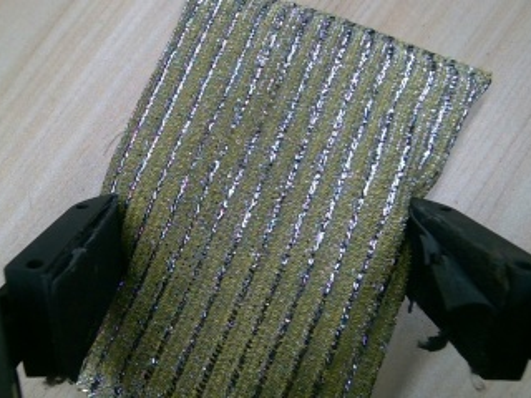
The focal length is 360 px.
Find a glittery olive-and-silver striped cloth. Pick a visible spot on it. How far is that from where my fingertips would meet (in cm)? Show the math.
Where the fingertips would meet: pixel (258, 223), depth ≈ 11.4 cm
Glittery olive-and-silver striped cloth: pixel (294, 126), depth ≈ 9.7 cm
Ahead = object depth − fingertip depth = 9.7 − 11.4 = -1.7 cm
Right of the fingertips ≈ 0.8 cm
Down from the fingertips ≈ -2.7 cm
Total distance = √(ahead² + right² + down²) = √((-1.7)² + 0.8² + (-2.7)²) = 3.3 cm
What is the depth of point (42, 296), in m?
0.06
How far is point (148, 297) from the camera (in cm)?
9.3
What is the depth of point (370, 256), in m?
0.09
